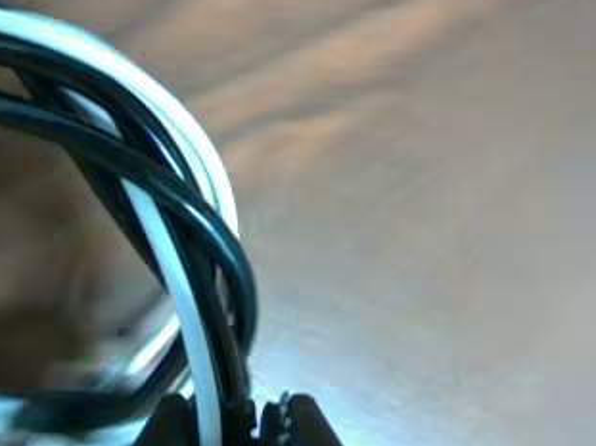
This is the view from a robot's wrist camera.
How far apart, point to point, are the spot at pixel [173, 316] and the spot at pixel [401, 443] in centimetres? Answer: 7.9 centimetres
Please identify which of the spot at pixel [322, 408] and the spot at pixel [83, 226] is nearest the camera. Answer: The spot at pixel [83, 226]
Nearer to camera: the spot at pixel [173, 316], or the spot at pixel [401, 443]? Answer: The spot at pixel [173, 316]
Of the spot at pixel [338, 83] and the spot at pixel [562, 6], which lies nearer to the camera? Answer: The spot at pixel [338, 83]
